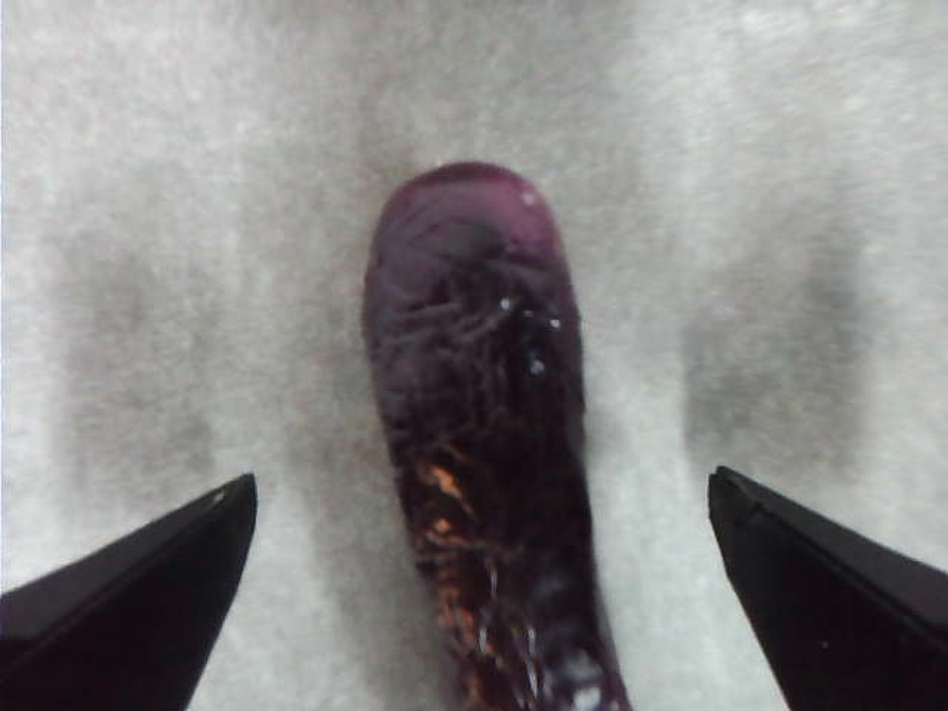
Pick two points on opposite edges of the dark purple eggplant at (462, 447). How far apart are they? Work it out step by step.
Real size ≈ 3.5 cm
Edges: (390, 457), (582, 431)
Size in pixels = √((582 − 390)² + (457 − 431)²) = 194 px
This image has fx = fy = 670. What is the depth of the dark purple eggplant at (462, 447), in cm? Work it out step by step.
Depth = focal length × real size ÷ size in pixels = 670 × 3.5 ÷ 194 = 12.1 cm
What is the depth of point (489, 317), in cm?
11.3
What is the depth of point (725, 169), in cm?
15.4
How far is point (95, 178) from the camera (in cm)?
15.3
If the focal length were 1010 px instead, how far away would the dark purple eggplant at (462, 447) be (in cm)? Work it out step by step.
Depth = focal length × real size ÷ size in pixels = 1010 × 3.5 ÷ 194 = 18.2 cm
